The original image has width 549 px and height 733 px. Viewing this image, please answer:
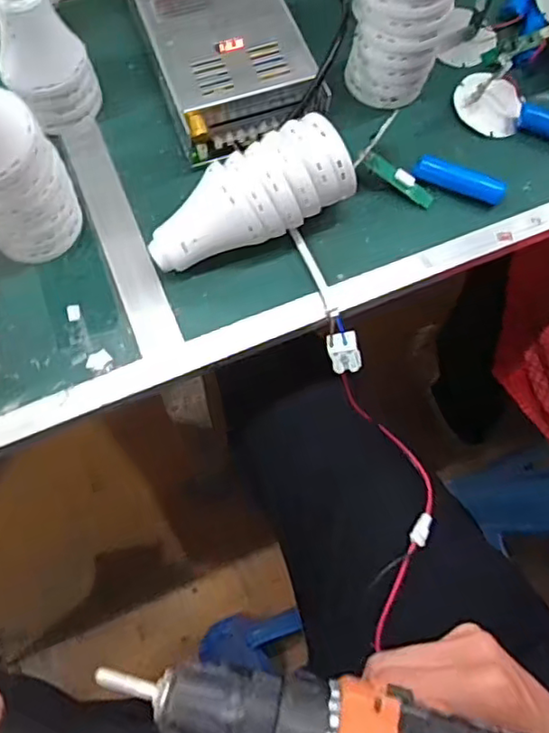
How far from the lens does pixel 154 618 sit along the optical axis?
108.9cm

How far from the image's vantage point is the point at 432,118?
50.2 cm

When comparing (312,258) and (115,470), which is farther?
(115,470)

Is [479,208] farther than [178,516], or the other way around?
[178,516]

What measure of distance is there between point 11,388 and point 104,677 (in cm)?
20.4

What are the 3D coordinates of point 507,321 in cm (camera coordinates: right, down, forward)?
(30.3, -6.3, 81.6)

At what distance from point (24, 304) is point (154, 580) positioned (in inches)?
30.70

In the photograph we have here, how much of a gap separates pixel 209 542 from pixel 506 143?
0.828 metres

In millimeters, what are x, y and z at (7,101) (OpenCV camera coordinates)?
(-153, -152, 328)

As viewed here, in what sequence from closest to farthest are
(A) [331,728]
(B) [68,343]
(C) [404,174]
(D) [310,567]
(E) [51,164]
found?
(A) [331,728] < (E) [51,164] < (B) [68,343] < (C) [404,174] < (D) [310,567]

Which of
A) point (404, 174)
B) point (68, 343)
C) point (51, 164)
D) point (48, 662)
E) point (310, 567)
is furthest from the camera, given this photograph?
point (48, 662)

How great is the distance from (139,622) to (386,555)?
681mm

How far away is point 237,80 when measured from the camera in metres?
0.443

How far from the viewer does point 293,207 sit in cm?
41.0

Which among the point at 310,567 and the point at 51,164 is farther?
the point at 310,567

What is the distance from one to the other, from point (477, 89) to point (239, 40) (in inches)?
7.96

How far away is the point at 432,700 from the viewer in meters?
0.310

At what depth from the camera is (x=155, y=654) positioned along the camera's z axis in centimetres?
107.6

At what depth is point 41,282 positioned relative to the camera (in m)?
0.438

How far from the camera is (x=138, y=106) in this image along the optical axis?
0.483m

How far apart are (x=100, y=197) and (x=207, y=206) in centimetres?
10.9

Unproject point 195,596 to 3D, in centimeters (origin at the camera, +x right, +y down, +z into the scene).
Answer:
(-13.6, 38.2, 109.0)

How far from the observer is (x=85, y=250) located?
444mm
